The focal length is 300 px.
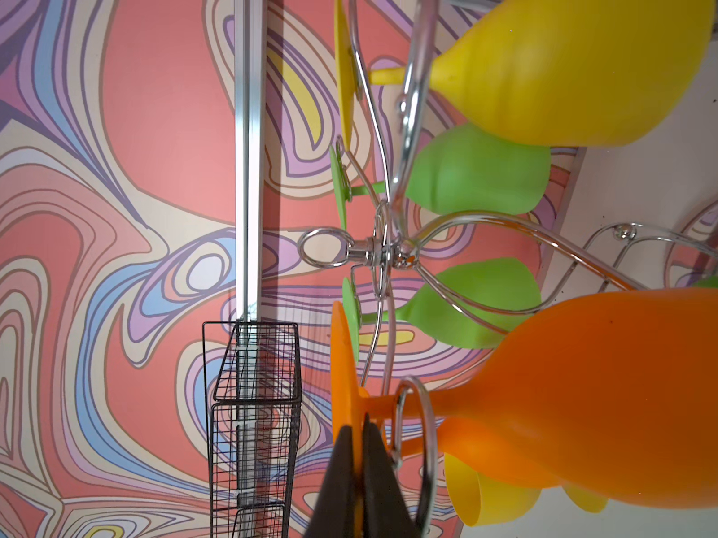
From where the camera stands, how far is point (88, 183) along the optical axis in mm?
386

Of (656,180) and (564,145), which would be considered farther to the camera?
(656,180)

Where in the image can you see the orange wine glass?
(616, 396)

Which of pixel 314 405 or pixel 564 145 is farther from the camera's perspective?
pixel 314 405

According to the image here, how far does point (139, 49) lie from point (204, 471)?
0.649 m

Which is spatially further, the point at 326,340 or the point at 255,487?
the point at 255,487

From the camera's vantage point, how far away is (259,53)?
0.332 metres

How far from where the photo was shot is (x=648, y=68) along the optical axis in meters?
0.145

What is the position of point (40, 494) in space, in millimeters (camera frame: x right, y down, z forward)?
(-590, 391, 544)

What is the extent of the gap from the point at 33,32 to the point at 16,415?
545 millimetres

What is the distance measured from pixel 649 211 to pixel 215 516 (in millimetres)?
860

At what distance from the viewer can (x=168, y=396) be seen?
0.513 m

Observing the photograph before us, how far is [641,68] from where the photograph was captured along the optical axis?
14.5 centimetres

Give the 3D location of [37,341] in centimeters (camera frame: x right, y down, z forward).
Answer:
(-49.5, 10.5, 45.3)

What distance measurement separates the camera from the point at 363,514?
0.065 m

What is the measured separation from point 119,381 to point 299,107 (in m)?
0.501

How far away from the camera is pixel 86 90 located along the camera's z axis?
1.148ft

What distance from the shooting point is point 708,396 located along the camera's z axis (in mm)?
98
